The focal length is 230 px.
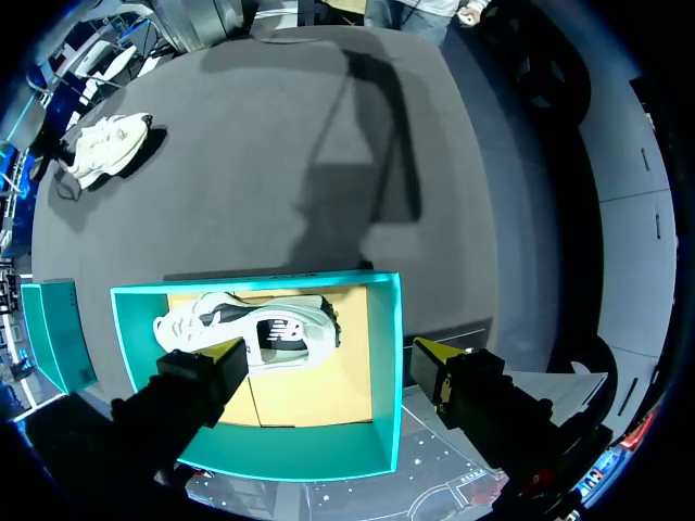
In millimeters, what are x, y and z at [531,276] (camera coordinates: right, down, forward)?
(448, 38, 401)

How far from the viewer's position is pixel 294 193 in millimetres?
351

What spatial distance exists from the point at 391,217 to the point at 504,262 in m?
0.268

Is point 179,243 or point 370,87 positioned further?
point 370,87

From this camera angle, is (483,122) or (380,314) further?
(483,122)

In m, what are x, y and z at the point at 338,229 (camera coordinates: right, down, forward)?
(-0.004, -0.047, 0.357)

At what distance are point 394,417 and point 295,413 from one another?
0.204 m

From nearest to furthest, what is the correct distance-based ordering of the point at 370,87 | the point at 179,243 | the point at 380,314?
the point at 380,314
the point at 179,243
the point at 370,87

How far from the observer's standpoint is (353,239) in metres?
0.360

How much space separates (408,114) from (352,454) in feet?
2.018

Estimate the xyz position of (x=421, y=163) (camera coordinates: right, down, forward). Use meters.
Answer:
(0.147, -0.175, 0.372)

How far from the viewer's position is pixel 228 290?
20.7 cm

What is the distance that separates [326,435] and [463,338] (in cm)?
31.0

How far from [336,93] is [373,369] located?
49.6 centimetres

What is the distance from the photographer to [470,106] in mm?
389

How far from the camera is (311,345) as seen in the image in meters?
0.259

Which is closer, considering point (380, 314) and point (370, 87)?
point (380, 314)

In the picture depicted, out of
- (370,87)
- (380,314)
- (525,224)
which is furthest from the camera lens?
(525,224)

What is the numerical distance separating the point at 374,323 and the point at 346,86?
43.7 centimetres

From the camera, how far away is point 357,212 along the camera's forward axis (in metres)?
0.360

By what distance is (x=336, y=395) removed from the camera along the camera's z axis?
0.348 m

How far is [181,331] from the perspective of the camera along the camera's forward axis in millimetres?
261

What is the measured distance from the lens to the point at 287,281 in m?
0.211
